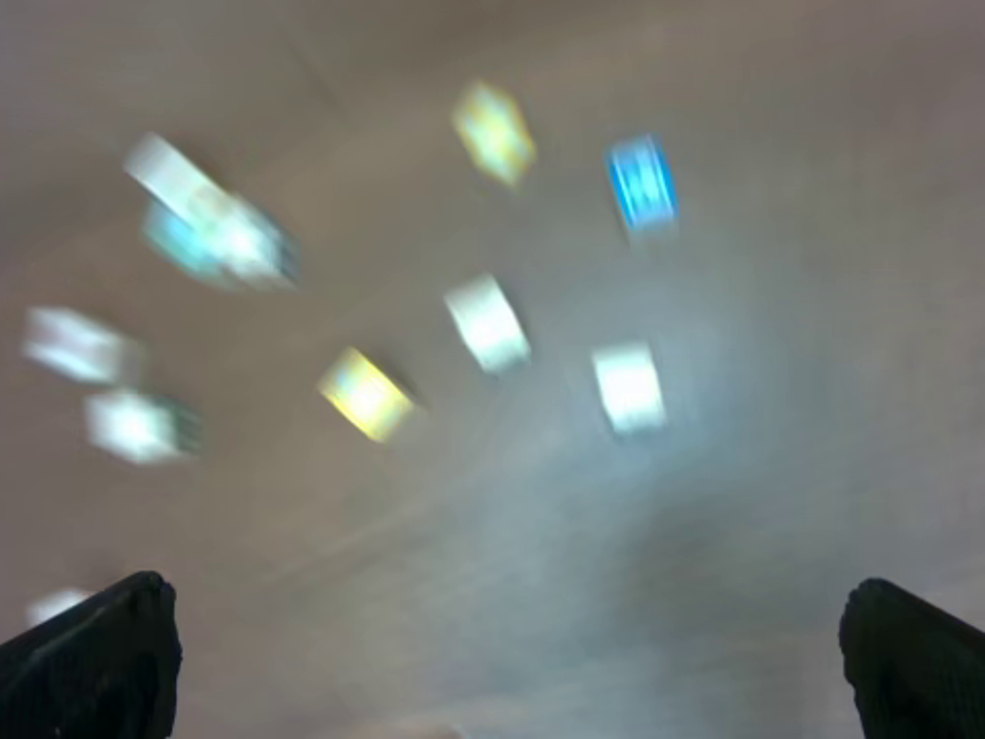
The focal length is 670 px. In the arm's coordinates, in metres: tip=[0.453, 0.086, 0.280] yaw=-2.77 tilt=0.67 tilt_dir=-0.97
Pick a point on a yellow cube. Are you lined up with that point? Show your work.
Yellow cube: at (360, 391)
Spot straight below the gripper: (617, 541)
Error right in the picture ≈ -0.147 m
Error up in the picture ≈ 0.084 m
Picture right, in the arm's axes = (cos(yaw), sin(yaw)) = (cos(-2.77), sin(-2.77)) = (-0.932, -0.363)
Picture up, in the arm's axes = (-sin(yaw), cos(yaw)) = (0.363, -0.932)
Move = error right · picture right + error up · picture up = -0.147 · (-0.932, -0.363) + 0.084 · (0.363, -0.932) = (0.167, -0.025) m
Goal = tip + move = (0.453, 0.086) + (0.167, -0.025) = (0.620, 0.061) m
Distance to move = √(0.167² + (-0.025)²) = 0.169 m
Lined up (within 0.02 m)? 0.169 ≥ 0.02, so no
